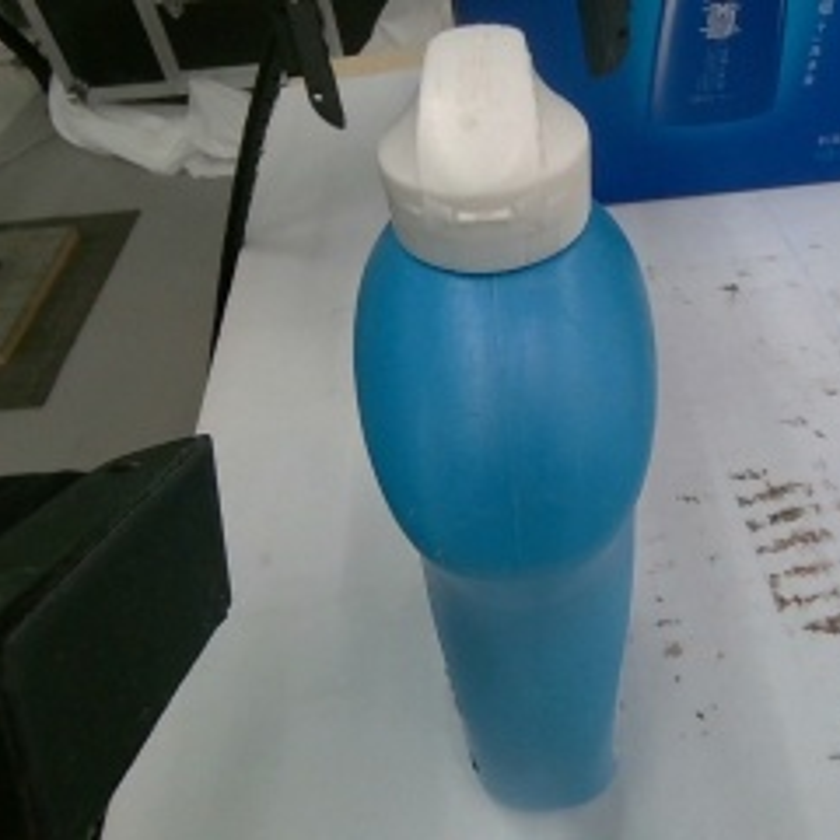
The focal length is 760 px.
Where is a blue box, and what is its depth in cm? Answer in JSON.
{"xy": [764, 92], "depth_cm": 38.7}
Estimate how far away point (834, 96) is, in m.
0.393
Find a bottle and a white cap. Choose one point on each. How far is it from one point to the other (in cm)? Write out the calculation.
Bottle: pixel (502, 306), depth ≈ 11.5 cm
White cap: pixel (484, 148), depth ≈ 10.5 cm
Difference in the image plane ≈ 2.1 cm
Depth difference = 11.5 - 10.5 = 1.0 cm
Total distance = √(difference in the image plane² + depth difference²) = √(2.1² + 1.0²) = 2.3 cm
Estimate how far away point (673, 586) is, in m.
0.271
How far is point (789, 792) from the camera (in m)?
0.223
